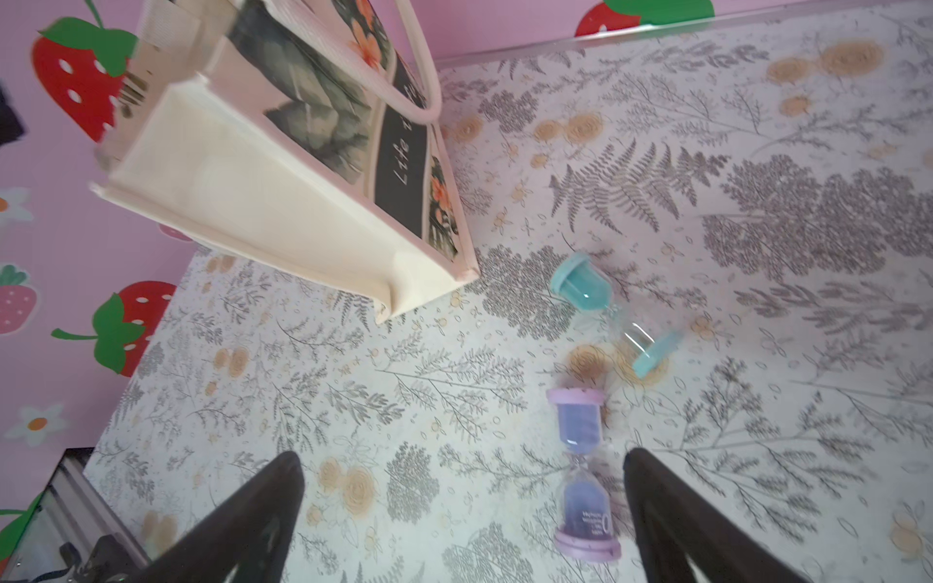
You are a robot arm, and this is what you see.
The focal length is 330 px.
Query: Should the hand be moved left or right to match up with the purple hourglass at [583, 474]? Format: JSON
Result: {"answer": "right"}
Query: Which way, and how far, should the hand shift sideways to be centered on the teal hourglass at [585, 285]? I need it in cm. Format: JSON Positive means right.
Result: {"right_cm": 10.3}
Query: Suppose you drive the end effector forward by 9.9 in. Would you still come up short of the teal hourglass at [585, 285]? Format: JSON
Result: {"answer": false}
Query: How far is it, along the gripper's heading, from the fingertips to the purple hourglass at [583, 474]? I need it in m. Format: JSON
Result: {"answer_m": 0.095}
